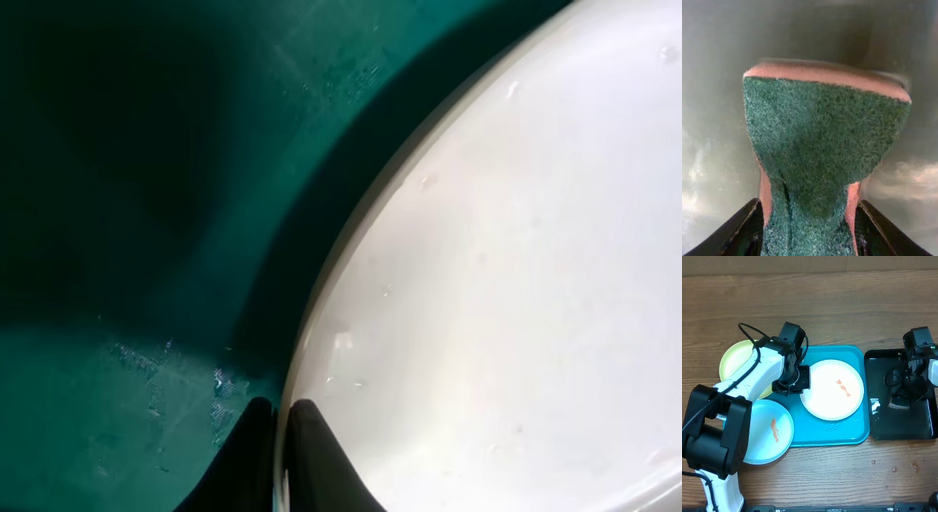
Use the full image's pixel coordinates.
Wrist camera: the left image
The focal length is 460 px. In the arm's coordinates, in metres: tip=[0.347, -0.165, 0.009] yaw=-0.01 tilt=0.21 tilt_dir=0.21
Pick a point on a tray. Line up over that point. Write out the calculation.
Tray: pixel (110, 214)
Where the gripper would land: (266, 379)
Gap right in the picture ~ -0.028 m
Gap up in the picture ~ 0.043 m
Picture right, in the arm's axes = (cos(yaw), sin(yaw)) = (cos(-0.01), sin(-0.01)) = (1.000, -0.010)
Picture up, in the arm's axes = (-sin(yaw), cos(yaw)) = (0.010, 1.000)
Move = gap right * picture right + gap up * picture up = -0.028 * (1.000, -0.010) + 0.043 * (0.010, 1.000) = (-0.028, 0.043) m
New position = tip + move = (0.347, -0.165) + (-0.028, 0.043) = (0.319, -0.122) m
Distance to move = sqrt((-0.028)**2 + 0.043**2) = 0.051 m
Lined up before moving (within 0.02 m)? 0.051 >= 0.02, so no
